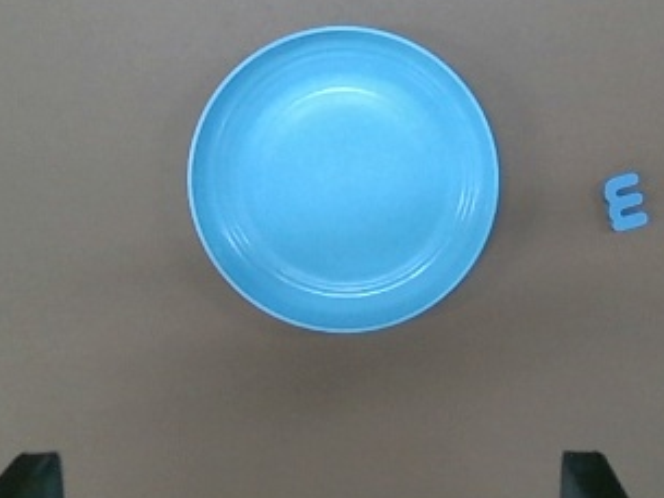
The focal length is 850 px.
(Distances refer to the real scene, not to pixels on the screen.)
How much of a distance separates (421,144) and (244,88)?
119 mm

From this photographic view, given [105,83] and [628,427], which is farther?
[628,427]

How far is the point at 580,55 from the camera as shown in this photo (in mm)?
536

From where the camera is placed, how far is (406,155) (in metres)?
0.546

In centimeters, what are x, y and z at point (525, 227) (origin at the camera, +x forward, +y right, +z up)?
(56.2, 13.0, 1.5)

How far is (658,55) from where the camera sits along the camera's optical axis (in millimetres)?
534

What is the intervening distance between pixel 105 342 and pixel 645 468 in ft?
1.253

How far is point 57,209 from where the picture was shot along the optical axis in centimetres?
57.1

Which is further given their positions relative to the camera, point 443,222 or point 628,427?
point 628,427

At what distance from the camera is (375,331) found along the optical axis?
582 mm

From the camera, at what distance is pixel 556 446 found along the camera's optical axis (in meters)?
0.594

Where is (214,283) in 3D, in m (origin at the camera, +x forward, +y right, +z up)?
(0.578, -0.078, -0.022)

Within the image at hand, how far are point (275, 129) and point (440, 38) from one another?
0.404 feet

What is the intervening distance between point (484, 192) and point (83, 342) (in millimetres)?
289

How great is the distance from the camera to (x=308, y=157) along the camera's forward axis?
1.806ft

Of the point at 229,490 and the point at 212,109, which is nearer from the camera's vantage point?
the point at 212,109

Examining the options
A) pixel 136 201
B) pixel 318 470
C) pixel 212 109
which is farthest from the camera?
pixel 318 470

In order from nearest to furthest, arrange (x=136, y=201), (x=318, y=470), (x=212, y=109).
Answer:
(x=212, y=109) → (x=136, y=201) → (x=318, y=470)

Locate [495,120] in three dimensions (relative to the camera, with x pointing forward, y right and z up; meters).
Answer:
(0.547, 0.108, 0.085)

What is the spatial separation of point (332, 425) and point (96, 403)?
6.37 inches

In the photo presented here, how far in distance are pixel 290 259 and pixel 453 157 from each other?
12.7cm

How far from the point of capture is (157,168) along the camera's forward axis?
56.3 centimetres

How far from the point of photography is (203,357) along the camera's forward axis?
0.590m
